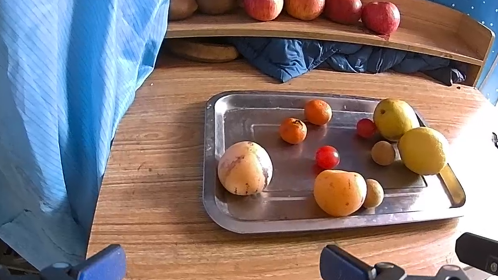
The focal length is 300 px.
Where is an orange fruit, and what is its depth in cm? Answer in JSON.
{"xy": [339, 192], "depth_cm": 23.8}
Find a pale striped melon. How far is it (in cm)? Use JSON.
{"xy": [244, 168], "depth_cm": 25.3}
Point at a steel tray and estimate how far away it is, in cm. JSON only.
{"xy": [212, 201], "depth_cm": 25.8}
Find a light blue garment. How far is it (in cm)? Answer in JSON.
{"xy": [15, 53], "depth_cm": 18.8}
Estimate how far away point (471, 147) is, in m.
0.34
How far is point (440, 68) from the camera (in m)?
0.46
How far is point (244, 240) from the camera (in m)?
0.25
